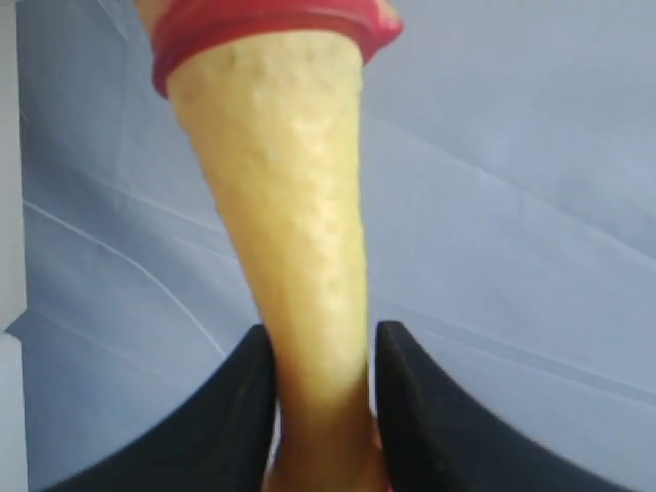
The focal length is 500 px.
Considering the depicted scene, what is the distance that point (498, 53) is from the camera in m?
0.390

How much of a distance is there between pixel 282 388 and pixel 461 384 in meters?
0.509

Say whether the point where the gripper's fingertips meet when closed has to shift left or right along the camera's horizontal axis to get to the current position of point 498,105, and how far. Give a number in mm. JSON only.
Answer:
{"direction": "right", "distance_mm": 139}

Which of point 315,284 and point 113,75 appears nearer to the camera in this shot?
point 315,284

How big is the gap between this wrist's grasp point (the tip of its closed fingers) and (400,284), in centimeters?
41.7

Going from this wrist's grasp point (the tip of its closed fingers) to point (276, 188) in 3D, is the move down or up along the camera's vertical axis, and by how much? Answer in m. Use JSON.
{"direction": "up", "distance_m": 0.039}

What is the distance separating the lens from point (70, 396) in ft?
2.795

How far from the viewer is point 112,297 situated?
2.302ft

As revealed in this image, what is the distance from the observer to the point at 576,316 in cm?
48.0

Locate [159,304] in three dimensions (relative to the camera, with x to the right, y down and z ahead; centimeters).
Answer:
(-22.4, 10.7, 68.0)

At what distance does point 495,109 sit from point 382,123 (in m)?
0.094

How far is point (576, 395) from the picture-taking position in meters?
0.527

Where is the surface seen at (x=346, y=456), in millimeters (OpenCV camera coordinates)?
(4, 49, 108)

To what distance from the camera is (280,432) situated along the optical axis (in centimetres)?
11.4

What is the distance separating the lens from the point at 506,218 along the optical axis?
0.454m

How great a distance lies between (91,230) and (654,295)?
24.50 inches

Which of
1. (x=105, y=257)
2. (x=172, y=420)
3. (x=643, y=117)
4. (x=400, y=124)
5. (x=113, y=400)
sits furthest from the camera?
(x=113, y=400)

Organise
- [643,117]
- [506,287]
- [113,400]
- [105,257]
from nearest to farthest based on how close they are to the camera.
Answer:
1. [643,117]
2. [506,287]
3. [105,257]
4. [113,400]

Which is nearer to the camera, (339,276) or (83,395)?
(339,276)

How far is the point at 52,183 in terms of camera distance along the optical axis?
0.624 m

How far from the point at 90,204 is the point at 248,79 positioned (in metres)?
0.600

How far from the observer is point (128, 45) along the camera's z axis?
49.7 centimetres

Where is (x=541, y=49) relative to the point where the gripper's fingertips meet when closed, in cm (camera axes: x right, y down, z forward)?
(16.1, -16.3, 25.9)

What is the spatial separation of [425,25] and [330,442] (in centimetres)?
36.2

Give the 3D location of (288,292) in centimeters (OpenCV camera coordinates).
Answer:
(-0.8, 1.4, 10.3)

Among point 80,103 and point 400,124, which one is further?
point 80,103

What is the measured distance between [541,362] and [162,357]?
0.507 metres
